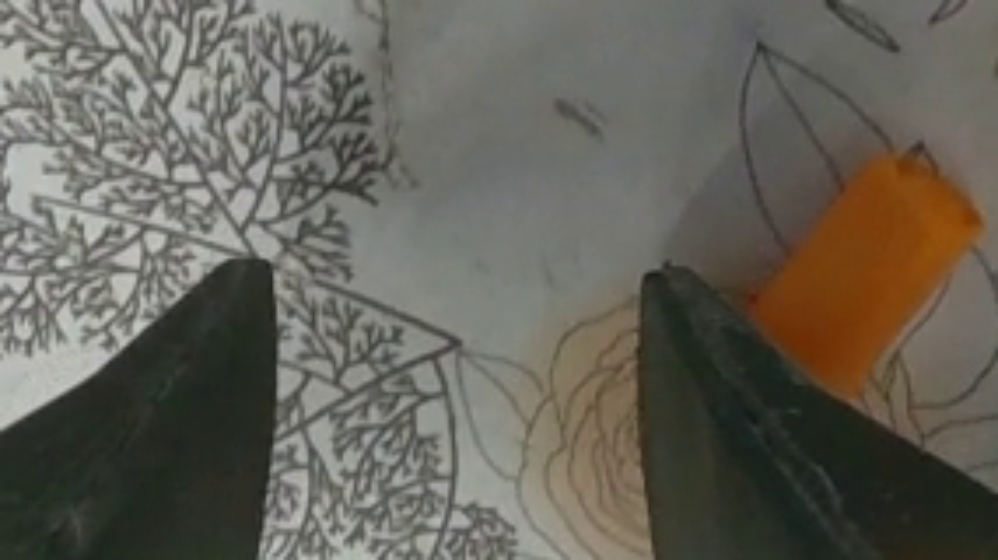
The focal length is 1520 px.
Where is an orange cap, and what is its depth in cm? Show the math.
Pixel: (877, 257)
Edges: (816, 227), (920, 311)
Size in pixels = √((920 − 816)² + (311 − 227)²) = 134 px
Physical size ≈ 1.2 cm
Depth = focal length × physical size / size in pixels = 1520 × 1.2 / 134 = 13.6 cm
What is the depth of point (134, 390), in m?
0.107
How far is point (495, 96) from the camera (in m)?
0.151
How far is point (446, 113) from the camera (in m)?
0.153
